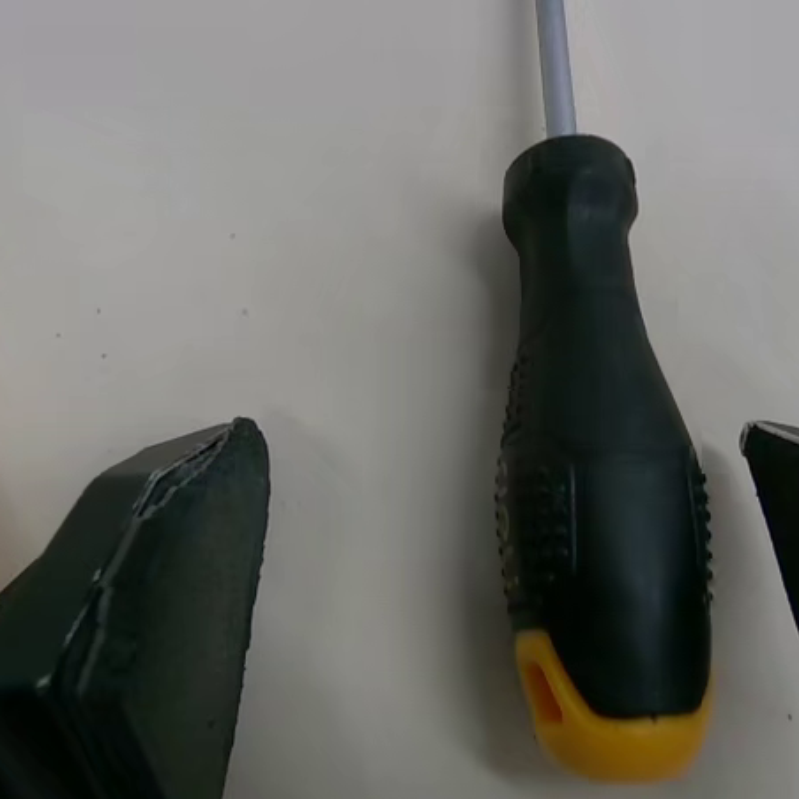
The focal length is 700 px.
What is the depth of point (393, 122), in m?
0.126
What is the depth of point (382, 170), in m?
0.123
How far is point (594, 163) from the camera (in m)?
0.102
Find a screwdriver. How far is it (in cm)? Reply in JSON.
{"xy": [603, 518], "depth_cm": 8.2}
